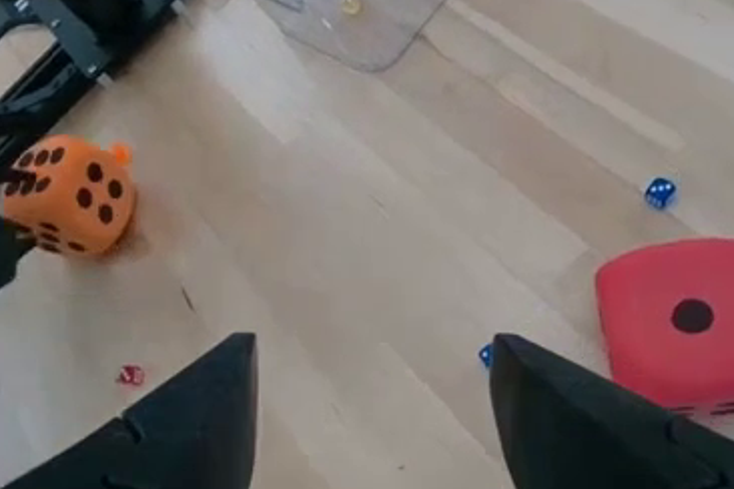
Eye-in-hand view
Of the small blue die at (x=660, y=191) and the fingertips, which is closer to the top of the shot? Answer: The small blue die at (x=660, y=191) is closer to the top edge than the fingertips.
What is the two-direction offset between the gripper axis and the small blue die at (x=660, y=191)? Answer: Move 202 mm to the right and 52 mm down.
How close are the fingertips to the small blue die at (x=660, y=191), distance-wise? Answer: I estimate 364 mm.
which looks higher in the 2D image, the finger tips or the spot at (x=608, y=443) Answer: In the 2D image, the finger tips appear higher than the spot at (x=608, y=443).
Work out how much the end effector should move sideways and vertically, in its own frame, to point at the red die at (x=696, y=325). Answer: To center the red die at (x=696, y=325) on the tool axis, the gripper moves 168 mm to the right and 86 mm down.
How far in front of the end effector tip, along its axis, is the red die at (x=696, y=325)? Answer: Roughly 181 mm.
